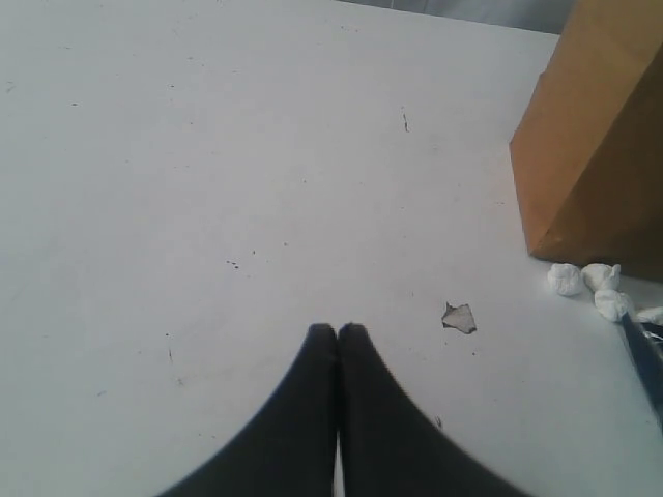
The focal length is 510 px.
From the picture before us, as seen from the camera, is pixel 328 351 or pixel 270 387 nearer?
pixel 328 351

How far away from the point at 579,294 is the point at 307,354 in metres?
0.295

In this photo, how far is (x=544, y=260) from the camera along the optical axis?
1.174 ft

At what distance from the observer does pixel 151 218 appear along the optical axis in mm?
334

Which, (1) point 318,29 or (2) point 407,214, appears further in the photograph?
(1) point 318,29

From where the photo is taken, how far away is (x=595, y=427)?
27.2 centimetres

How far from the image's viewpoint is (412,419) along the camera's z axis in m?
0.078

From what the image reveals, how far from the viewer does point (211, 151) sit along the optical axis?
0.394m

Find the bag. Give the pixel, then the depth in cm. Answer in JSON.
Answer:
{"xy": [596, 146], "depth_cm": 29.2}

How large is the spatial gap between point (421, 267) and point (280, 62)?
283 millimetres

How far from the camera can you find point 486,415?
267mm

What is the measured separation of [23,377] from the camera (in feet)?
0.816

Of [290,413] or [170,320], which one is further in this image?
[170,320]

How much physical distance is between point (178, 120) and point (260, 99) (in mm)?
78

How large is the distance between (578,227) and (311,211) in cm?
17.6

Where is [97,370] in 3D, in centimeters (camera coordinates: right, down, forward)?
(-11.6, 7.2, 25.6)

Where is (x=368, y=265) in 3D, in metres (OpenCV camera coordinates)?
(0.025, 0.026, 0.331)

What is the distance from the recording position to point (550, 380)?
288 mm
